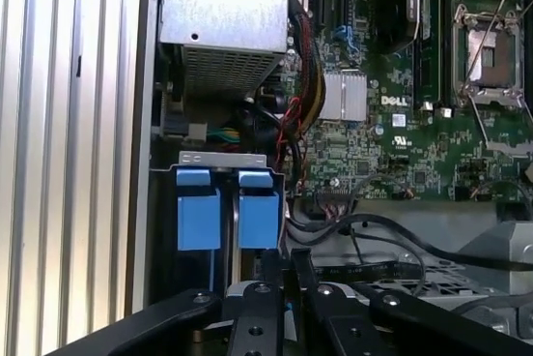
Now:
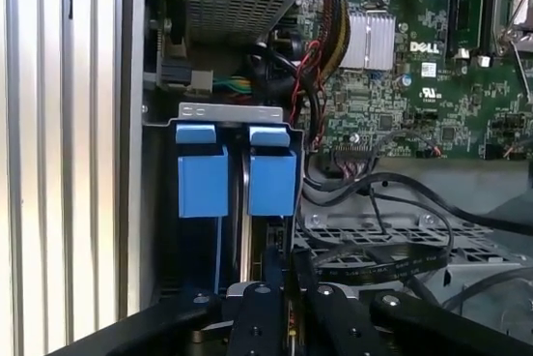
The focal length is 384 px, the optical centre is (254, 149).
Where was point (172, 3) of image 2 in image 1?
[173, 67]
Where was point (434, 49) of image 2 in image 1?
[402, 102]
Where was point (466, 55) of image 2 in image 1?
[430, 107]
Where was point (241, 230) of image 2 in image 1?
[232, 262]
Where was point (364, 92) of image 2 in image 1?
[342, 140]
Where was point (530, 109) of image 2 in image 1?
[492, 155]
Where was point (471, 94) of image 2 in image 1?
[438, 141]
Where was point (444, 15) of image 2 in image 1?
[410, 73]
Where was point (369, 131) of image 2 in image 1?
[348, 175]
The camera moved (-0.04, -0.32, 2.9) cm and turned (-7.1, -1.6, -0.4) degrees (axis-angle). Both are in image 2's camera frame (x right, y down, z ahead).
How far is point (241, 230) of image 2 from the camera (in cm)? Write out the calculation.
Same point in image 1: (232, 262)
Lens distortion: small
With the camera's turn undone = (232, 262) rotated by (7.1, 1.6, 0.4) degrees = (243, 212)
Parallax in y = 212 - 230 = -18 px
Pixels from centre = 212 - 149 = 63 px
Depth = (focal length * move down - pixels from centre * move ahead) / parallax = (384 * (-0.32) - 63 * 2.9) / (-18) = (-122.88 - 182.7) / (-18) = -305.58 / (-18) = 17.0 cm
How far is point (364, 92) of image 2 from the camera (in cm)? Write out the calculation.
Same point in image 1: (342, 140)
Lens distortion: small
With the camera's turn undone = (342, 140) rotated by (7.1, 1.6, 0.4) degrees = (355, 92)
Parallax in x = 355 - 364 = -9 px, too small to triangulate
Depth by eye ≈ 30.7 cm
